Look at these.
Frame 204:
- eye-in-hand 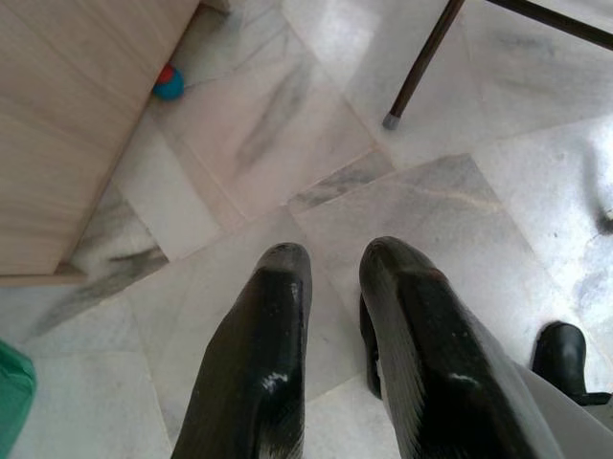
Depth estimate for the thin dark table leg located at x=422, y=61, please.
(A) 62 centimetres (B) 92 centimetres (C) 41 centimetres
A
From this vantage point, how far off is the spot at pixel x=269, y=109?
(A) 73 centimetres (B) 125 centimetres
A
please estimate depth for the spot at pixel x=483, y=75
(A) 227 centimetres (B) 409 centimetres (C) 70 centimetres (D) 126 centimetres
C
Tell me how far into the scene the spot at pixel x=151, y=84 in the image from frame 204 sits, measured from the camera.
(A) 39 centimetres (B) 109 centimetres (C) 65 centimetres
C
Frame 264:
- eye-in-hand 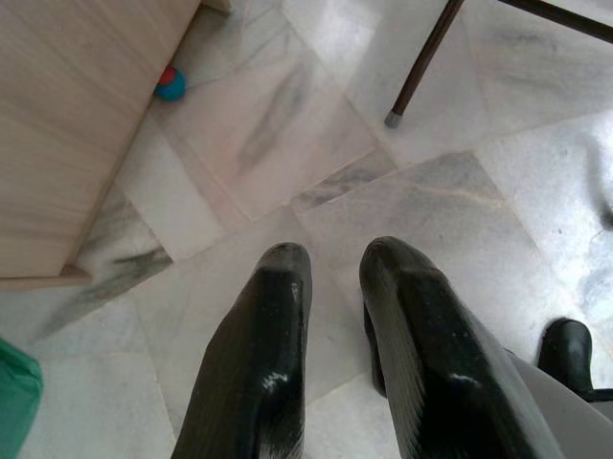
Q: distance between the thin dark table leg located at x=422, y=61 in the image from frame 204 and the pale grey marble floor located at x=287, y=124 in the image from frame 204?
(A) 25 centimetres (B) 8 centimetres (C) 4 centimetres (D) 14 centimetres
A
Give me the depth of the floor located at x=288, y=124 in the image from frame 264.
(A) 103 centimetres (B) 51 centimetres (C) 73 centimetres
C
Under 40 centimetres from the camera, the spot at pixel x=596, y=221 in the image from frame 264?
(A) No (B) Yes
A
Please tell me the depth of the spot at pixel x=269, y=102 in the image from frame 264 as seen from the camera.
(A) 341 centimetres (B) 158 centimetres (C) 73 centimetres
C
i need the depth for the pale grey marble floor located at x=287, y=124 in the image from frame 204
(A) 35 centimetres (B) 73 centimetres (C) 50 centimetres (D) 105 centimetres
B
